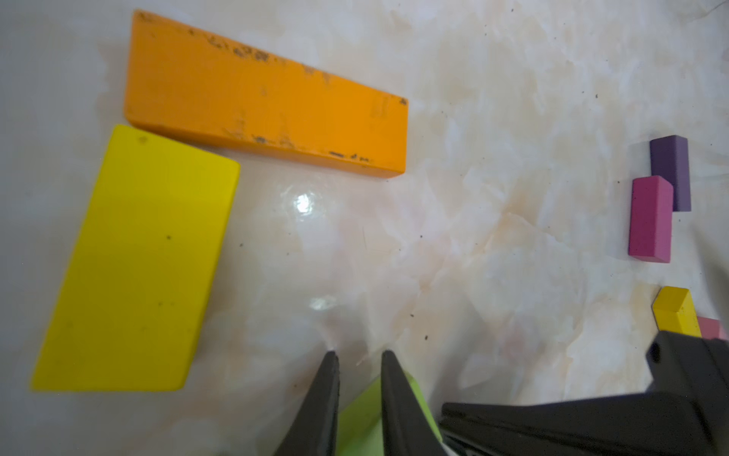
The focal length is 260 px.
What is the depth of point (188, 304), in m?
0.068
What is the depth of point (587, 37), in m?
0.187
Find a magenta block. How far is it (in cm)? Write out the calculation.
Position in the image: (651, 208)
Opposite edges: (649, 261), (653, 176)
Size in pixels = √((653 - 649)² + (261 - 176)²) = 85 px
Actual size ≈ 6.3 cm
Distance from the camera = focal length · actual size / size in pixels = 260 · 6.3 / 85 = 19.3 cm
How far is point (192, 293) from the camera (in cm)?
6.8
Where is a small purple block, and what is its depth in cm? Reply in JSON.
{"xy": [661, 157], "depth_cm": 21.9}
